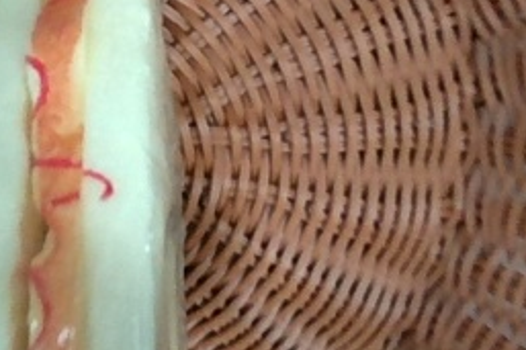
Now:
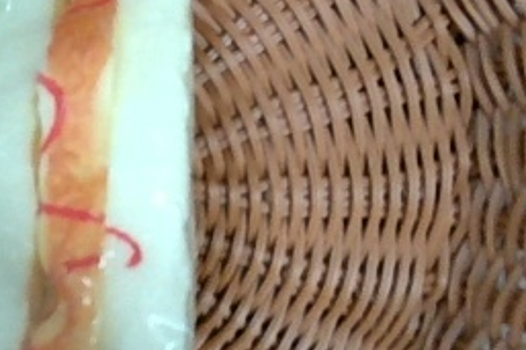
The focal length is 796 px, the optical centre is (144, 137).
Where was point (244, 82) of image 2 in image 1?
[255, 32]
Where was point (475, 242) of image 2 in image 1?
[486, 165]
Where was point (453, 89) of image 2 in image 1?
[451, 21]
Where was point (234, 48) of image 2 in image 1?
[243, 0]
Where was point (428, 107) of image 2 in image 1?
[429, 40]
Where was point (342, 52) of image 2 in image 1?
out of view
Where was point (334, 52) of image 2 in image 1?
out of view
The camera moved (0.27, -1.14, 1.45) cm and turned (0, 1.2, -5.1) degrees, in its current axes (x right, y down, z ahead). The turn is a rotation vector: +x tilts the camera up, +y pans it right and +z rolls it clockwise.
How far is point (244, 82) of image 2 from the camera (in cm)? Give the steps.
Match in image 1: (255, 32)
Lens distortion: small
With the camera's turn undone = (255, 32) rotated by (0, -1.2, 5.1) degrees = (247, 42)
Shift in y = 42 - 82 = -40 px
Pixels from centre = 42 - 137 = -95 px
Depth = (focal length * move down - pixels from centre * move ahead) / shift = (796 * (-1.14) - (-95) * 1.45) / (-40) = (-907.44 - (-137.75)) / (-40) = -769.69 / (-40) = 19.2 cm
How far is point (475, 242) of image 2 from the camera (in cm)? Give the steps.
Match in image 1: (486, 165)
Lens distortion: small
With the camera's turn undone = (486, 165) rotated by (0, -1.2, 5.1) degrees = (463, 194)
Shift in y = 194 - 242 = -48 px
Pixels from centre = 194 - 137 = 57 px
Depth = (focal length * move down - pixels from centre * move ahead) / shift = (796 * (-1.14) - 57 * 1.45) / (-48) = (-907.44 - 82.65) / (-48) = -990.09 / (-48) = 20.6 cm
